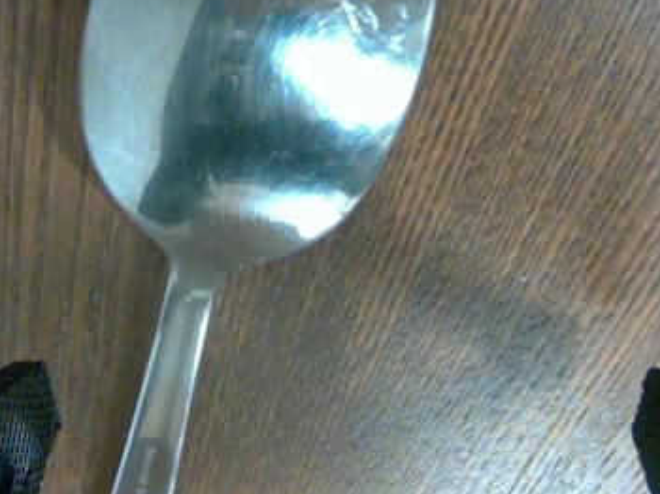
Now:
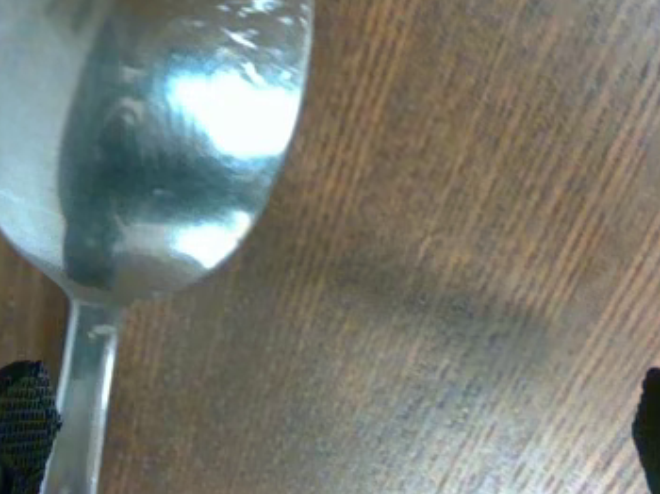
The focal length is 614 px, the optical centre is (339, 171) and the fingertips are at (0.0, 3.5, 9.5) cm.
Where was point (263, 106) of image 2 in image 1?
[381, 73]
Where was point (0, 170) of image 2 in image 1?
[112, 126]
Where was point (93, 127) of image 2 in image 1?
[204, 87]
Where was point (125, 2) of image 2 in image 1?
out of view
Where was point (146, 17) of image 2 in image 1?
out of view
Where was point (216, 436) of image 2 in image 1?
[298, 405]
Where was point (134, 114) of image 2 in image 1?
[246, 74]
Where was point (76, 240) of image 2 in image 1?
[185, 200]
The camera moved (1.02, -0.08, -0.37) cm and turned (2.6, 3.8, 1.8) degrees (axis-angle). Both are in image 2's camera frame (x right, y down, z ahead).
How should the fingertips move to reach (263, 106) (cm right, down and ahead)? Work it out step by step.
Match in image 1: (381, 73)
Lens distortion: small
With the camera's turn undone = (381, 73) rotated by (-2.6, -3.8, -1.8) degrees = (337, 101)
Shift in x = 337 - 263 = 74 px
Pixels from centre = 337 - 339 = -2 px
Depth = (focal length * move right - pixels from centre * move ahead) / shift = (614 * 1.02 - (-2) * (-0.37)) / 74 = (626.28 - 0.74) / 74 = 625.54 / 74 = 8.5 cm
Right of the camera = (x - centre x) * depth / focal length = (263 - 339) * 8.5 / 614 = -1.1 cm
Down from the camera = (y - centre y) * depth / focal length = (106 - 171) * 8.5 / 614 = -0.9 cm
From the fingertips = (right, down, depth) - fingertips = (-1.1, -0.9, 8.5) - (0.0, 3.5, 9.5) = (-1.1, -4.4, -1.0) cm
Between the fingers? no
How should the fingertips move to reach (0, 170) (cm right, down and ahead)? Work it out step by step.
Match in image 1: (112, 126)
Lens distortion: small
With the camera's turn undone = (112, 126) rotated by (-2.6, -3.8, -1.8) degrees = (64, 161)
Shift in x = 64 - 0 = 64 px
Pixels from centre = 64 - 339 = -275 px
Depth = (focal length * move right - pixels from centre * move ahead) / shift = (614 * 1.02 - (-275) * (-0.37)) / 64 = (626.28 - 101.75) / 64 = 524.53 / 64 = 8.2 cm
Right of the camera = (x - centre x) * depth / focal length = (0 - 339) * 8.2 / 614 = -4.5 cm
Down from the camera = (y - centre y) * depth / focal length = (170 - 171) * 8.2 / 614 = 0.0 cm
From the fingertips = (right, down, depth) - fingertips = (-4.5, 0.0, 8.2) - (0.0, 3.5, 9.5) = (-4.5, -3.5, -1.3) cm
Between the fingers? no
